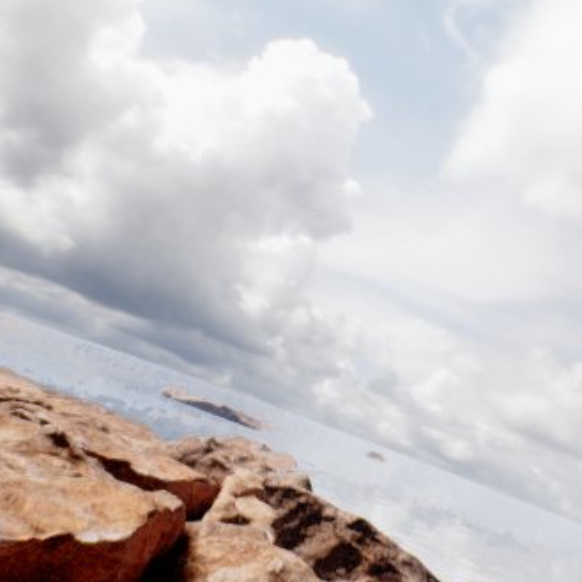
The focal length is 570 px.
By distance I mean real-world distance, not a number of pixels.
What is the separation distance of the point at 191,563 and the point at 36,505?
2218 cm

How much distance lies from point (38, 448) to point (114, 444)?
2384 centimetres

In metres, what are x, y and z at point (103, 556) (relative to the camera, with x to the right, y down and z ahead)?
(-13.06, 18.77, 38.94)

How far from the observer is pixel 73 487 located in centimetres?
4529

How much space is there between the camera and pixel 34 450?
5588 centimetres

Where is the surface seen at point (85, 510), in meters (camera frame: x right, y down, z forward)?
(-15.43, 16.81, 42.22)

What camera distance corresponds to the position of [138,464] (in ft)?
244

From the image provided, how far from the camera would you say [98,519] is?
137ft

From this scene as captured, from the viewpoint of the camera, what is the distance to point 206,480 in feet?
253

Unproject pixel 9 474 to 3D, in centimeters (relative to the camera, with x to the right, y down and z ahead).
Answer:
(-2189, 1464, 4390)

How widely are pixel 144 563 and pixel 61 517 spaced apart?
989cm

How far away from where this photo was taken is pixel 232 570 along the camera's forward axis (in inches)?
2201

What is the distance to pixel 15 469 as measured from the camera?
45.7 metres

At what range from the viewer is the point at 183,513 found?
60.1 meters

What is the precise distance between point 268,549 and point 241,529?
15.4 ft

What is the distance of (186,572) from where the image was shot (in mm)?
55583
